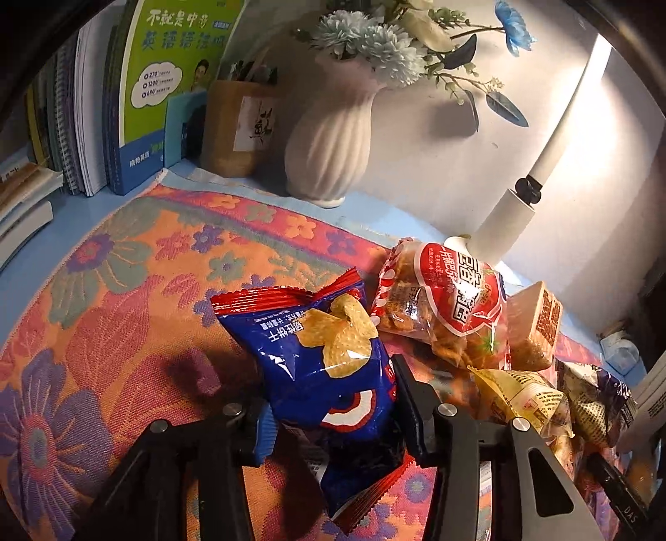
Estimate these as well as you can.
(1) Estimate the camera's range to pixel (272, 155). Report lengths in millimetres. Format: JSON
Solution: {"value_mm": 290}
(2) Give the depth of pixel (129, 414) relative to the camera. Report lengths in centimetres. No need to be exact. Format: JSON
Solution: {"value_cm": 8}
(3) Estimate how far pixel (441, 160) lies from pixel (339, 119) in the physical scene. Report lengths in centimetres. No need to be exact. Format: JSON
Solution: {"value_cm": 16}
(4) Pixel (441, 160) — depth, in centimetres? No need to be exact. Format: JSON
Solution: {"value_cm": 28}
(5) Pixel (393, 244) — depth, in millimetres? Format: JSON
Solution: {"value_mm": 240}
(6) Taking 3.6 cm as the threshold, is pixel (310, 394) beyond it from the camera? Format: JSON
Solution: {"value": true}
